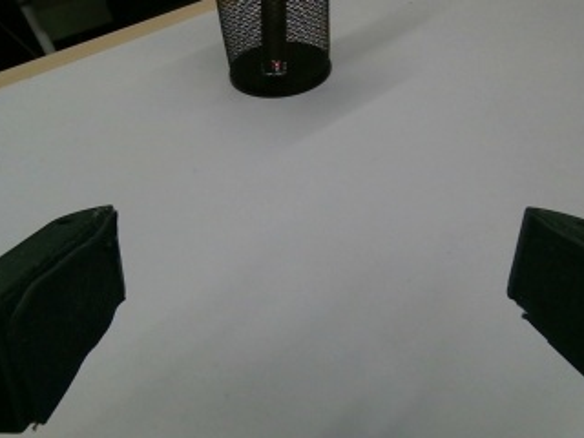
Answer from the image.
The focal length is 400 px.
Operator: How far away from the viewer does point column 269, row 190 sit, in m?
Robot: about 0.230m
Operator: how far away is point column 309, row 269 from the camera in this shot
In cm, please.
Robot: about 19.1cm
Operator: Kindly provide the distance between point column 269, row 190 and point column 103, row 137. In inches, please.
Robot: about 5.4in
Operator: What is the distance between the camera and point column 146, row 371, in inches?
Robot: about 6.4in
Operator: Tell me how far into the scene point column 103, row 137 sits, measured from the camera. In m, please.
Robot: about 0.280m
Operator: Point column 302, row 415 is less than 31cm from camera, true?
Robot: yes
